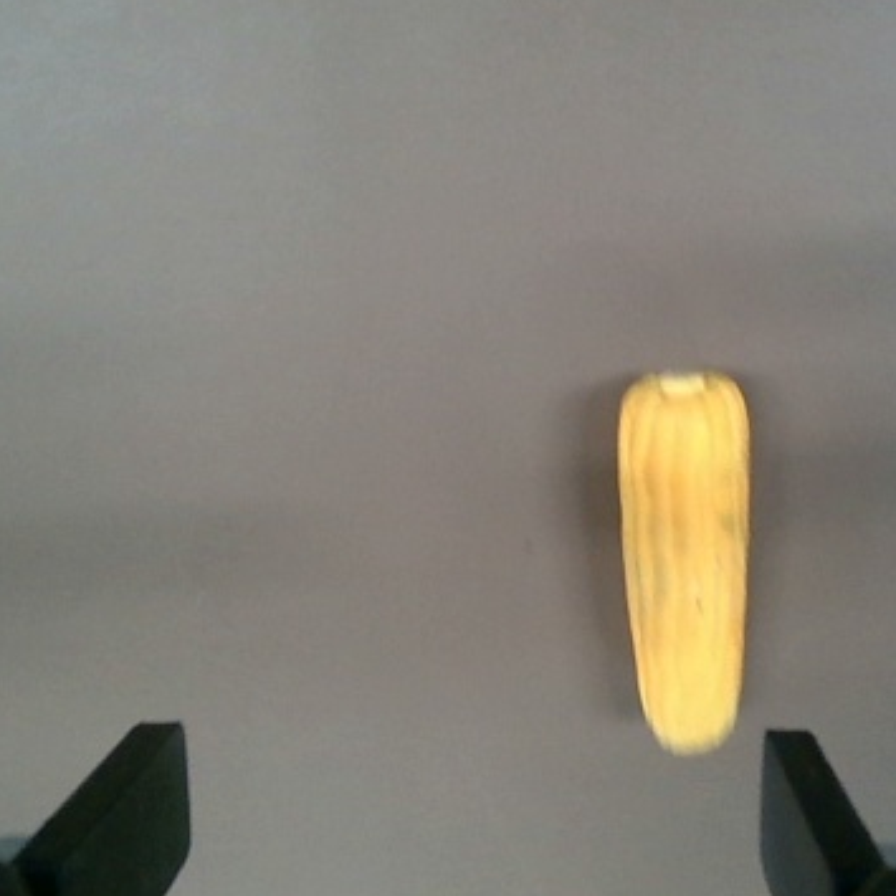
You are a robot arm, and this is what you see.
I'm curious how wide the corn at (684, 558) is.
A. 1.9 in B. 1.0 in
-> A
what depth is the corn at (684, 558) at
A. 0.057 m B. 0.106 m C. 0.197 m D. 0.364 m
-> D
